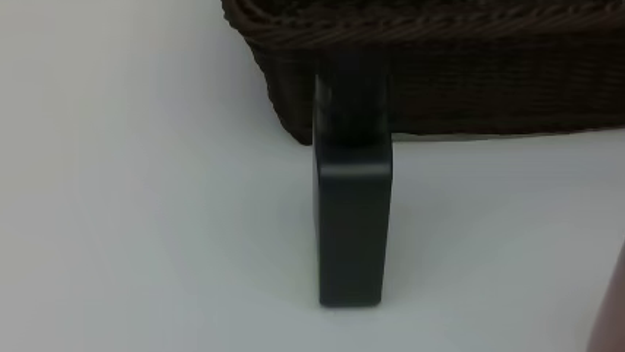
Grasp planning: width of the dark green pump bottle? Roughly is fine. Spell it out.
three centimetres
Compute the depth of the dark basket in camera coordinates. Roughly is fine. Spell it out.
forty-seven centimetres
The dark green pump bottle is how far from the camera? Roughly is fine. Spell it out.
forty centimetres
